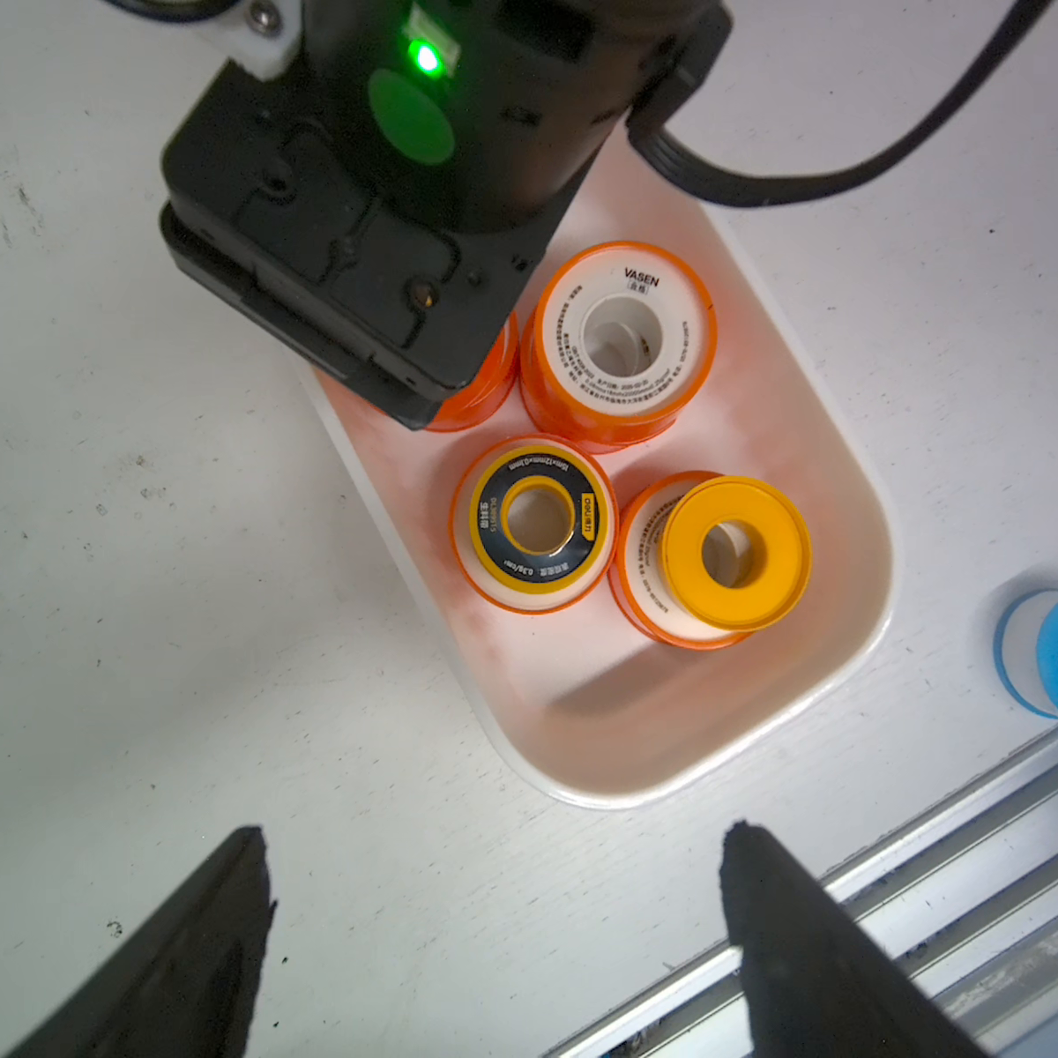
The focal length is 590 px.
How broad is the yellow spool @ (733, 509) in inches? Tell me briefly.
About 2.2 inches across.

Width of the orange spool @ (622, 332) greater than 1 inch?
yes

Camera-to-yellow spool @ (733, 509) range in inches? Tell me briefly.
About 9.1 inches.

